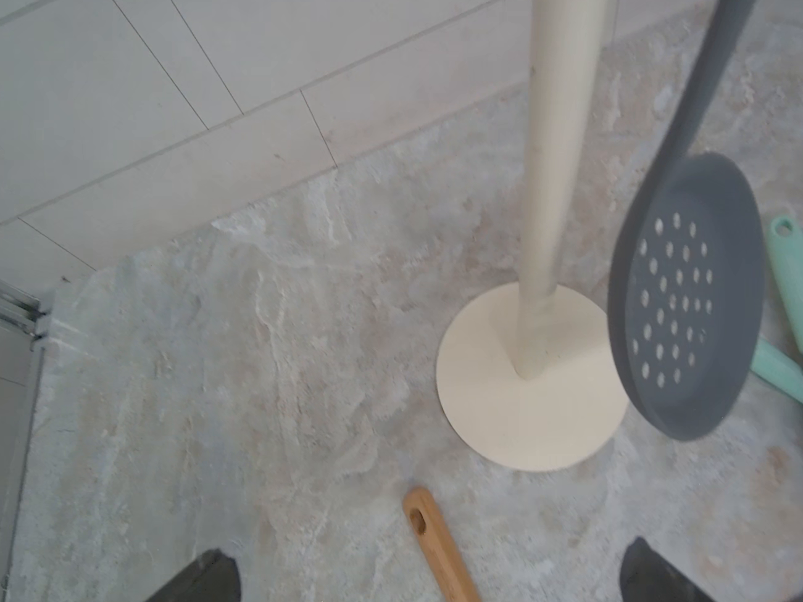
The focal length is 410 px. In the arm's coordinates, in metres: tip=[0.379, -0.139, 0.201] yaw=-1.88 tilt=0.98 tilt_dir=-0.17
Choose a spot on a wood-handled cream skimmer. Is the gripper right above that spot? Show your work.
Wood-handled cream skimmer: at (450, 557)
Going straight down, the gripper lands at: (492, 566)
Error right in the picture ≈ -0.025 m
Error up in the picture ≈ 0.005 m
Picture right, in the arm's axes = (cos(yaw), sin(yaw)) = (cos(-1.88), sin(-1.88)) = (-0.304, -0.953)
Picture up, in the arm's axes = (-sin(yaw), cos(yaw)) = (0.953, -0.304)
Move = error right · picture right + error up · picture up = -0.025 · (-0.304, -0.953) + 0.005 · (0.953, -0.304) = (0.012, 0.022) m
New position = tip + move = (0.379, -0.139) + (0.012, 0.022) = (0.391, -0.117) m
Distance to move = √(0.012² + 0.022²) = 0.025 m
Lined up (within 0.02 m)? 0.025 ≥ 0.02, so no
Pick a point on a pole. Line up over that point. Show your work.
Pole: at (555, 135)
Going straight down, the gripper lands at: (492, 566)
Error right in the picture ≈ 0.042 m
Error up in the picture ≈ 0.113 m
Picture right, in the arm's axes = (cos(yaw), sin(yaw)) = (cos(-1.88), sin(-1.88)) = (-0.304, -0.953)
Picture up, in the arm's axes = (-sin(yaw), cos(yaw)) = (0.953, -0.304)
Move = error right · picture right + error up · picture up = 0.042 · (-0.304, -0.953) + 0.113 · (0.953, -0.304) = (0.095, -0.074) m
New position = tip + move = (0.379, -0.139) + (0.095, -0.074) = (0.474, -0.213) m
Distance to move = √(0.095² + (-0.074)²) = 0.120 m
Already lined up (within 0.02 m)? 0.120 ≥ 0.02, so no
